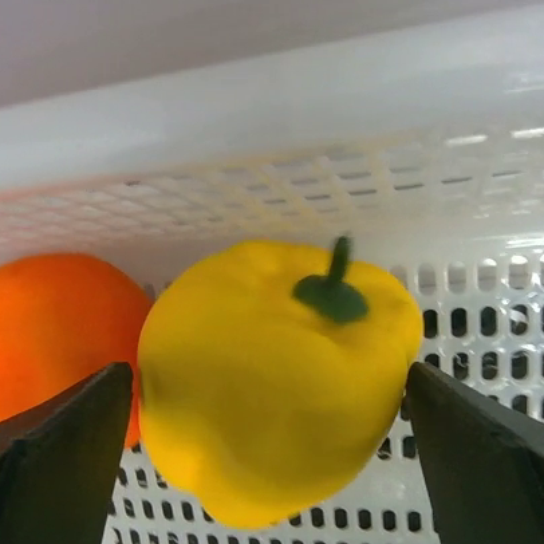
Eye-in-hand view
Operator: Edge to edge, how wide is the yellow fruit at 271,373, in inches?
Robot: 2.8 inches
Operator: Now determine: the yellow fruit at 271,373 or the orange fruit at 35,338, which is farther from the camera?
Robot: the orange fruit
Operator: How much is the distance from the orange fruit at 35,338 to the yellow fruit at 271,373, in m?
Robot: 0.075 meters
